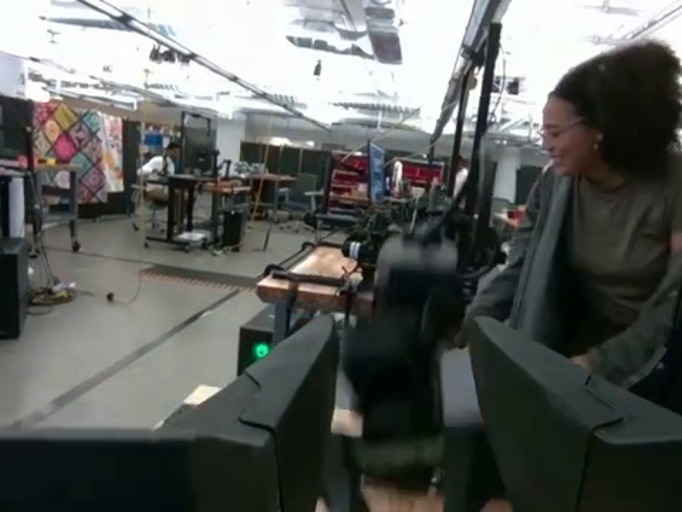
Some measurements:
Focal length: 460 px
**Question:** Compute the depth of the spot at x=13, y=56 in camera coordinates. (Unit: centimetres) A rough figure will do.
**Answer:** 514

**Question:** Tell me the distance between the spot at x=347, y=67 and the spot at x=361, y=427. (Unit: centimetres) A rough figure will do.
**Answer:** 544

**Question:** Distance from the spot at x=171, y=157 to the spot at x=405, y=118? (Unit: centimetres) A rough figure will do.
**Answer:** 292

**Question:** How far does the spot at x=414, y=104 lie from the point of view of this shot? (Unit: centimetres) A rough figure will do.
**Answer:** 531

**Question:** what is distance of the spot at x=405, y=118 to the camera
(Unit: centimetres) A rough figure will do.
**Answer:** 526

